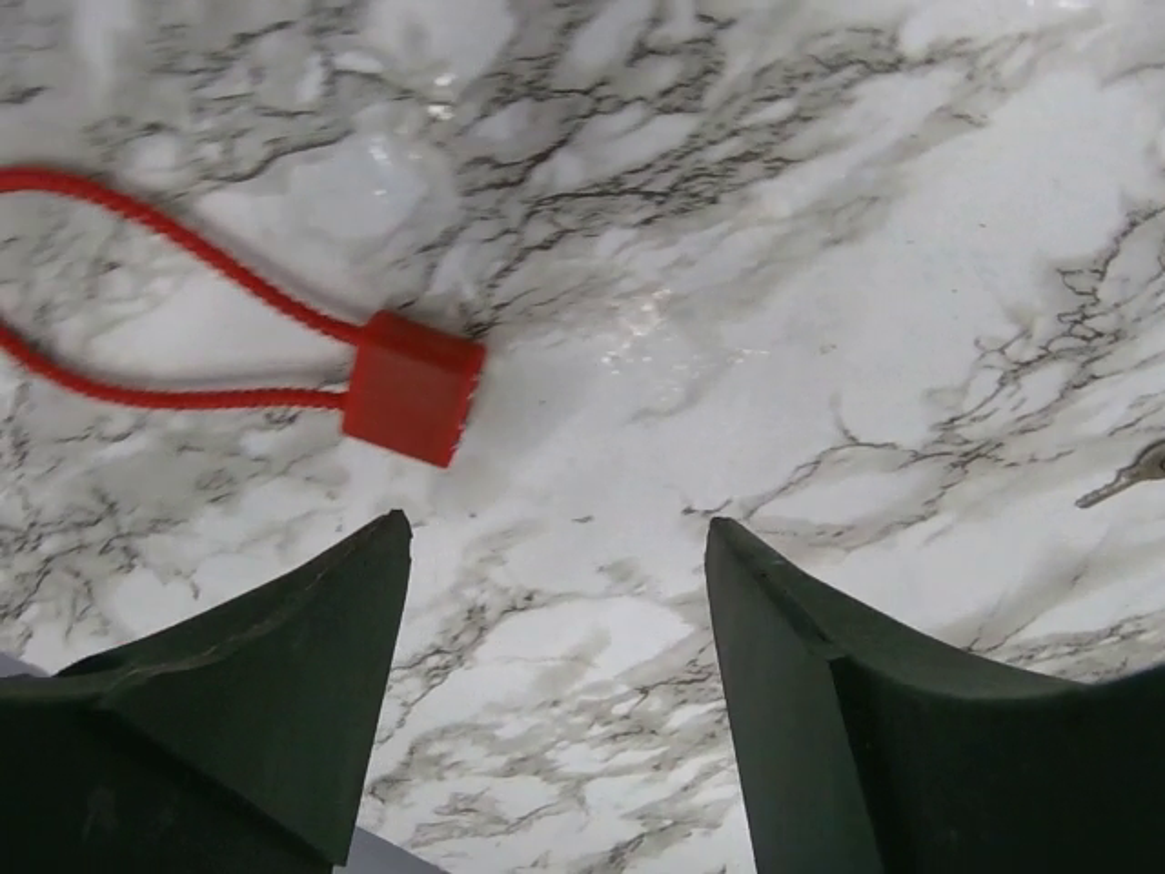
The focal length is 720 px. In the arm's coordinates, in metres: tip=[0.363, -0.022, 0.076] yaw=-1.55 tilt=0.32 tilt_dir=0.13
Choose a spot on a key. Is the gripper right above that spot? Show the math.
Key: at (1131, 474)
Spot straight below the gripper: (573, 396)
Offset right in the image ≈ 0.168 m
Offset up in the image ≈ -0.025 m
Image right, in the arm's axes = (cos(yaw), sin(yaw)) = (cos(-1.55), sin(-1.55)) = (0.021, -1.000)
Image up, in the arm's axes = (-sin(yaw), cos(yaw)) = (1.000, 0.021)
Move = offset right × image right + offset up × image up = 0.168 × (0.021, -1.000) + (-0.025) × (1.000, 0.021) = (-0.021, -0.169) m
Goal = tip + move = (0.363, -0.022) + (-0.021, -0.169) = (0.342, -0.191) m
Distance to move = √((-0.021)² + (-0.169)²) = 0.170 m
Lined up (within 0.02 m)? 0.170 ≥ 0.02, so no
